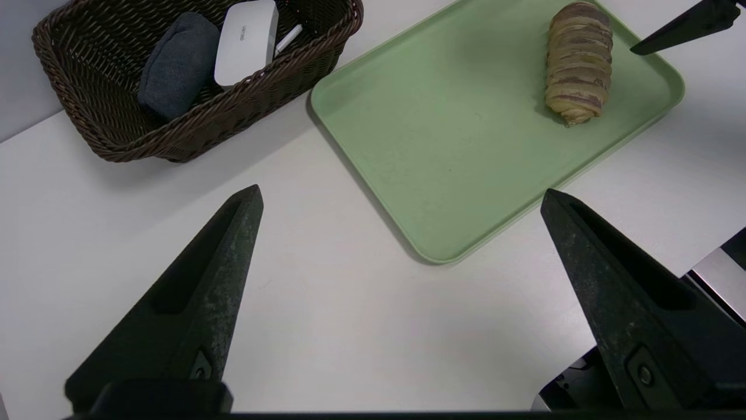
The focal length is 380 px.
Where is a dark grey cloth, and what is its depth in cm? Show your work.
Pixel: (177, 72)
Endpoints: (150, 110), (209, 22)
Span in pixels = √((209 − 150)² + (110 − 22)²) = 106 px
True span ≈ 12.4 cm
Distance from the camera = focal length × true span ÷ span in pixels = 380 × 12.4 ÷ 106 = 44.5 cm
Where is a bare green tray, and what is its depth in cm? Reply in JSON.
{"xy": [457, 144], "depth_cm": 43.3}
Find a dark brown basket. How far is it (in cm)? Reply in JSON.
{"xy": [97, 37], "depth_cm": 41.0}
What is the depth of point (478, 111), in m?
0.445
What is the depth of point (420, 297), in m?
0.384
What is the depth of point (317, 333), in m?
0.379
